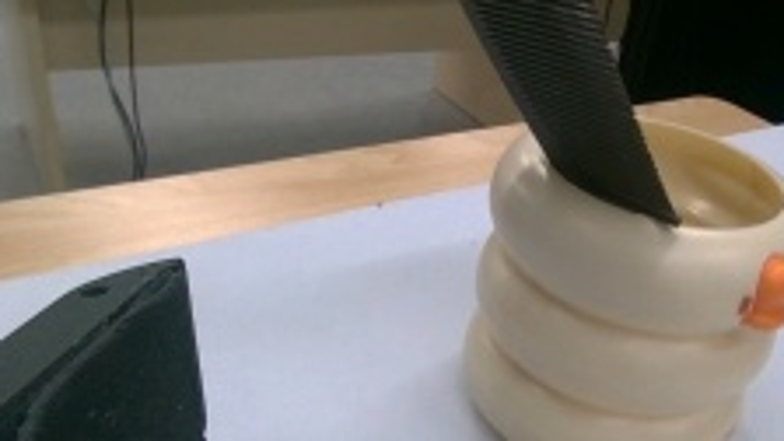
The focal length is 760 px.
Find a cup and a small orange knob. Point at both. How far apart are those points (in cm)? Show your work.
Cup: at (631, 316), depth ≈ 21.5 cm
Small orange knob: at (764, 309), depth ≈ 21.2 cm
Difference across the image ≈ 3.7 cm
Depth difference = 21.5 - 21.2 = 0.3 cm
Distance = √(difference across the image² + depth difference²) = √(3.7² + 0.3²) = 3.7 cm
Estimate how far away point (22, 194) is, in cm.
161.2
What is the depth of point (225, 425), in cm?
25.8
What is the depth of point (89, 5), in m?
1.299
